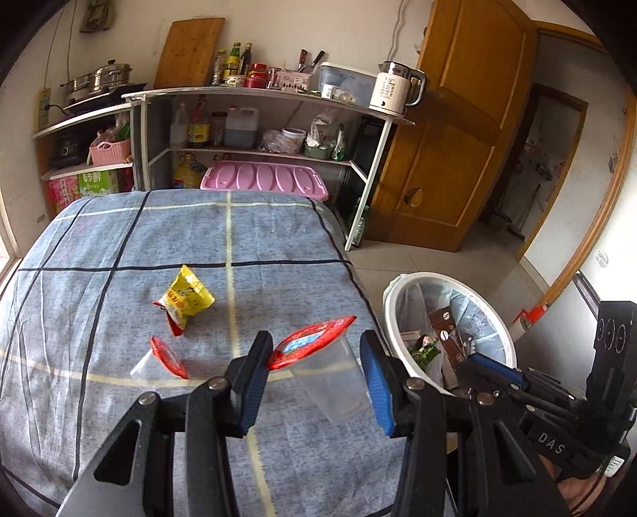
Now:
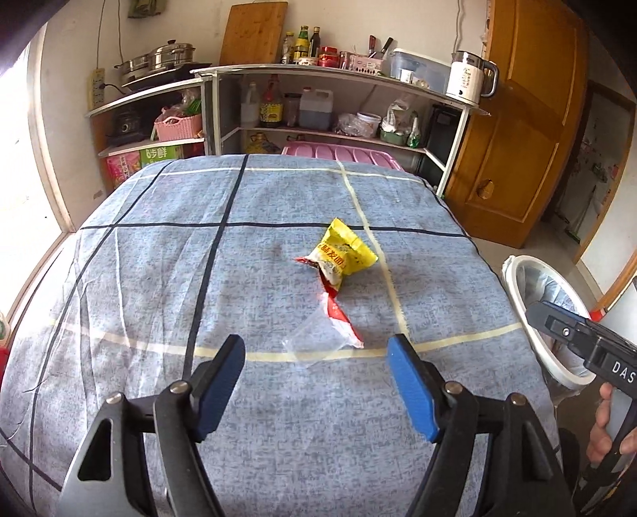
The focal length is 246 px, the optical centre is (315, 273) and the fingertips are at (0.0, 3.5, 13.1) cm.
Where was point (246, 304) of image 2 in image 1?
[119, 341]
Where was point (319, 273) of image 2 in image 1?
[167, 315]
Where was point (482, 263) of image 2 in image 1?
[351, 289]
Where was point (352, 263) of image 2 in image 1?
[191, 305]
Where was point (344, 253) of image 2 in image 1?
[184, 298]
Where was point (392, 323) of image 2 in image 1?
[227, 357]
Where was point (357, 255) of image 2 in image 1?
[196, 298]
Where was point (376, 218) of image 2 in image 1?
[241, 253]
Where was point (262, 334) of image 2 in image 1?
[127, 364]
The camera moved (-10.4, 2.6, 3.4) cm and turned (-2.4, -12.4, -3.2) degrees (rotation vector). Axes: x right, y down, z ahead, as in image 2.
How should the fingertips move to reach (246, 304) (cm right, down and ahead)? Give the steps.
Same point in image 1: (119, 341)
Lens distortion: too large to triangulate
Depth by eye ≈ 19.3 cm
Right of the camera ≈ -5.6 cm
Down from the camera ≈ 2.6 cm
From the fingertips = (right, down, depth) − fingertips = (-5.6, 2.6, 19.3) − (0.0, 3.5, 13.1) = (-5.6, -0.9, 6.2) cm
Would the fingertips close on that exact spot? no
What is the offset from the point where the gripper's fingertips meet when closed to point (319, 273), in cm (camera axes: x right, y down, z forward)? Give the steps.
Same point in image 1: (167, 315)
Lens distortion: too large to triangulate
Depth by eye ≈ 20.4 cm
Right of the camera = (x − centre x) × depth / focal length = (319 − 315) × 20.4 / 246 = 0.3 cm
Down from the camera = (y − centre y) × depth / focal length = (273 − 273) × 20.4 / 246 = 0.0 cm
From the fingertips = (right, down, depth) − fingertips = (0.3, 0.0, 20.4) − (0.0, 3.5, 13.1) = (0.3, -3.5, 7.3) cm
Would the fingertips close on that exact spot? no
